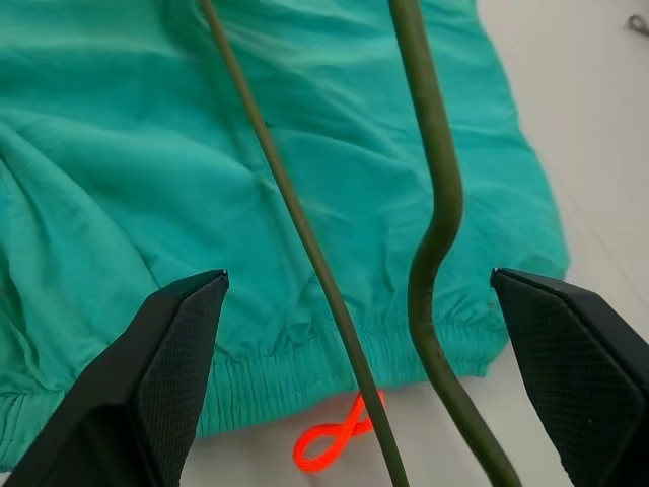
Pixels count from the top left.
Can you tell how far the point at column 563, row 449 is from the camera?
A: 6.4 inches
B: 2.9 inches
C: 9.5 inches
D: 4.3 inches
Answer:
B
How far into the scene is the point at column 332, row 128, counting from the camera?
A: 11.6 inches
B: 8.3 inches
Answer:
B
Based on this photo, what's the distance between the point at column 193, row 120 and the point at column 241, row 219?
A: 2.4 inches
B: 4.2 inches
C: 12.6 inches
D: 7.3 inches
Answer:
A
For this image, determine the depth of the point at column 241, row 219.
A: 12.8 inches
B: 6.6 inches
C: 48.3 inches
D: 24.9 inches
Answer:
B
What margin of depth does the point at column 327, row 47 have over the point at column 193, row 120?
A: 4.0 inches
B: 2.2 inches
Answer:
B
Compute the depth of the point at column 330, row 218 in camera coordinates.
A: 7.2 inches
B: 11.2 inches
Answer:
A
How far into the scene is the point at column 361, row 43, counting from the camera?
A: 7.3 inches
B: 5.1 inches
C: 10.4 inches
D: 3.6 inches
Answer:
C
